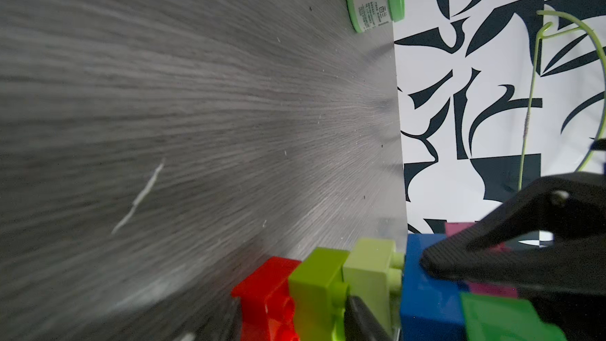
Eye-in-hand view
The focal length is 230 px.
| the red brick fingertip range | 0.015m |
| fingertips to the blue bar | 0.051m |
